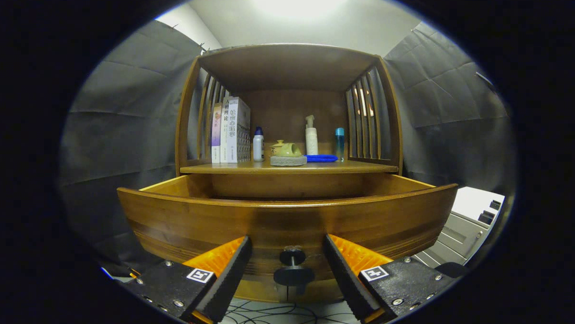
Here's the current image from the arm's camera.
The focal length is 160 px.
- Checking: how far is the spot at pixel (316, 234) from my camera right now, in mm?
- 142 mm
- Checking: how far is the spot at pixel (282, 87) from my camera right now, in mm?
- 628 mm
- Checking: how far is the spot at pixel (281, 212) from my camera right now, in mm?
- 140 mm
- Checking: how far is the spot at pixel (178, 87) from my camera right now, in mm?
- 806 mm
- Checking: how far is the spot at pixel (348, 194) from my camera right now, in mm?
- 457 mm
